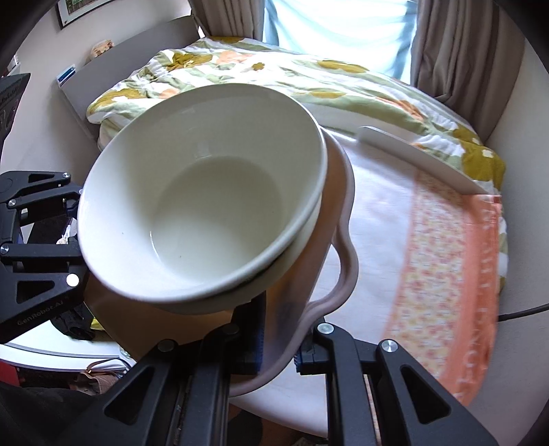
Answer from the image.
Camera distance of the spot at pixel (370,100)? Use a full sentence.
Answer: From where the picture was taken, the spot at pixel (370,100) is about 50.9 centimeters away.
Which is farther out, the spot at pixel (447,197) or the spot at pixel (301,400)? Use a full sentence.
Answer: Of the spot at pixel (447,197) and the spot at pixel (301,400), the more distant from the viewpoint is the spot at pixel (447,197).
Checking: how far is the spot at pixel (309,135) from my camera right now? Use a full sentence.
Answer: Measured from the camera, the spot at pixel (309,135) is 8.5 centimeters away.
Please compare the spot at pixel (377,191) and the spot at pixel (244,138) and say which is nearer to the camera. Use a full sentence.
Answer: Comparing the spot at pixel (377,191) and the spot at pixel (244,138), the smaller distance from the camera belongs to the spot at pixel (244,138).
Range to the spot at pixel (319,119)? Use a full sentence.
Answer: Relative to the camera, the spot at pixel (319,119) sits at a depth of 56.5 centimeters.
